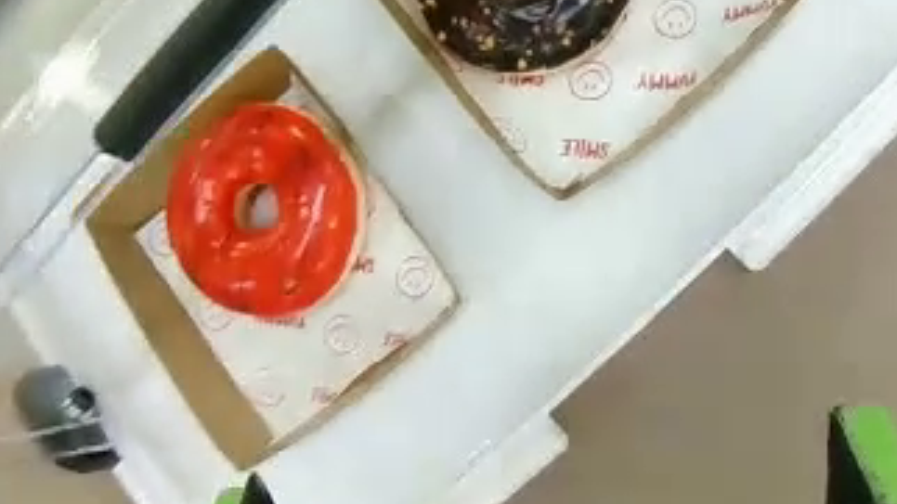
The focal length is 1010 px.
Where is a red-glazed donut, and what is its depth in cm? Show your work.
Position in the image: (285, 265)
Edges: (201, 140), (333, 291)
Apparent size = √((333 - 201)² + (291 - 140)²) = 201 px
Physical size ≈ 8.7 cm
Depth = focal length × physical size / apparent size = 1010 × 8.7 / 201 = 43.7 cm
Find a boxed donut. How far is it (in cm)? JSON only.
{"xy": [263, 382], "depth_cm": 44.3}
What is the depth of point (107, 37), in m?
0.277
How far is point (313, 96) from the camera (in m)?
0.438
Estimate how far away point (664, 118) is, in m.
0.393
